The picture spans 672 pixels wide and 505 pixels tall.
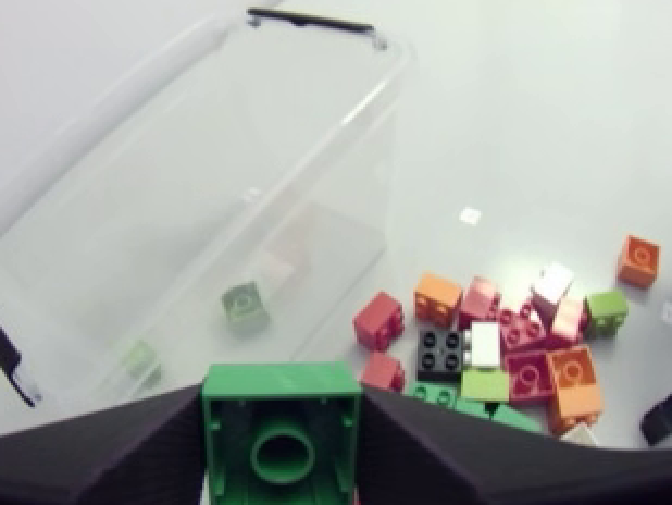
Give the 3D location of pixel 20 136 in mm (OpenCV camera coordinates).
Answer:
(-375, -144, 494)

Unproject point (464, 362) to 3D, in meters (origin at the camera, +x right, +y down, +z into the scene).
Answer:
(0.086, 0.072, 0.314)

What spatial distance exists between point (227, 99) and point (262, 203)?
0.698 ft

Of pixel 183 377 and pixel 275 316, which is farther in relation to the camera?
pixel 275 316

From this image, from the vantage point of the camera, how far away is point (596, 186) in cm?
41.7

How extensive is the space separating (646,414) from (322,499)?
0.294 meters

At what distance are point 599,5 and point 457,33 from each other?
27.1cm

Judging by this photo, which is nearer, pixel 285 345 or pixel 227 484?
pixel 227 484

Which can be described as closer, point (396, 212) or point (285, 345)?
point (285, 345)

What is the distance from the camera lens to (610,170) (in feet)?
1.397

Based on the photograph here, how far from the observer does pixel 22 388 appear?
0.177m

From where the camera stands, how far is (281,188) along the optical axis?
0.721ft

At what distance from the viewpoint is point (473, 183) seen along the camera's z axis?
44.0 centimetres

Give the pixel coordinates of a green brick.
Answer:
(281, 442)

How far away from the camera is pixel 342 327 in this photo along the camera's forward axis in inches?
14.67

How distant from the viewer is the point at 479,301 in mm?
333

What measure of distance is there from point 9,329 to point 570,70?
0.613 meters

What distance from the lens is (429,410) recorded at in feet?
0.260
